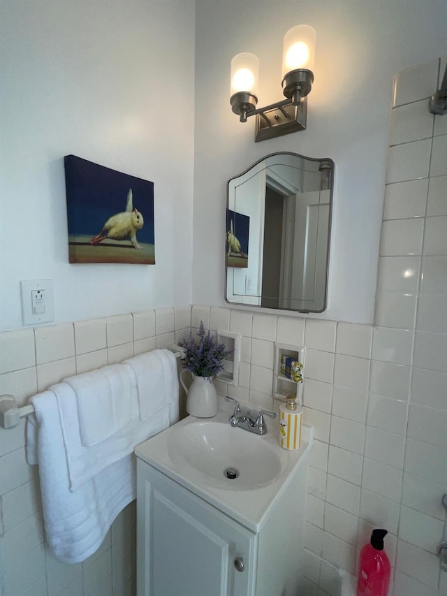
The vanity countertop seen at (218, 485) lies at a distance from the white ceramic pitcher seen at (200, 395) of about 320 mm.
The vanity countertop seen at (218, 485) lies at roughly 830 mm from the camera.
Along the camera's viewing axis, the striped container seen at (290, 426) is 942 mm out.
The white ceramic pitcher seen at (200, 395) appears at a camera distance of 1106 mm.
Of the spot at pixel (309, 444) and the light switch plate seen at (37, 301), the one nearer the lens is the light switch plate seen at (37, 301).
